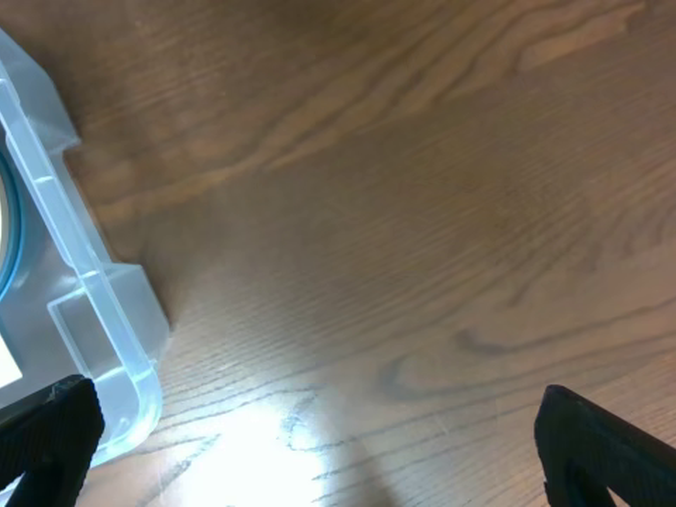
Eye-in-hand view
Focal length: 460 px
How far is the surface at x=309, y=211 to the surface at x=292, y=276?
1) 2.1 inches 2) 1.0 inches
1
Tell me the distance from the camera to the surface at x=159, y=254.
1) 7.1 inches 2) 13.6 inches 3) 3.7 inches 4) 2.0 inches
2
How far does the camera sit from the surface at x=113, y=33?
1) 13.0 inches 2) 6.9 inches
1
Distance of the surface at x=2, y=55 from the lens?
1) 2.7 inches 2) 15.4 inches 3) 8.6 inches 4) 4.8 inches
3
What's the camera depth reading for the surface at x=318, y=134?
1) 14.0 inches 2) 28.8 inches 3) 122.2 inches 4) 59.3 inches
1
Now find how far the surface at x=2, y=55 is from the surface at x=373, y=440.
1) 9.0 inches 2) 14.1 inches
2
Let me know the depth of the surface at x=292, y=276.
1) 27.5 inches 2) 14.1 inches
2
